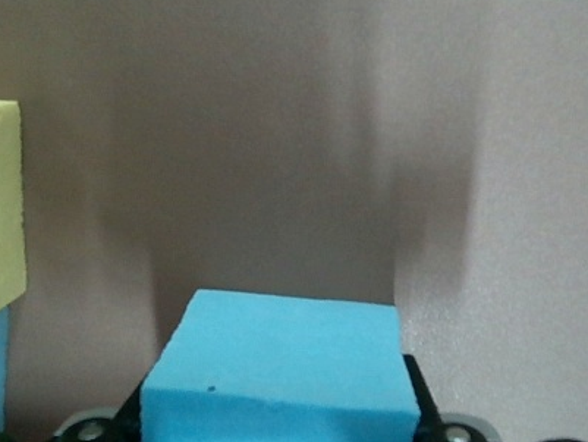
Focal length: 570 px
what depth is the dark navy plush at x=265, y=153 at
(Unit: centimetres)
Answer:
not in view
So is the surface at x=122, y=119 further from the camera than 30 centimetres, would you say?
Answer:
no
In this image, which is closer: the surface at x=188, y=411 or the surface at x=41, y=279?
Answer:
the surface at x=188, y=411
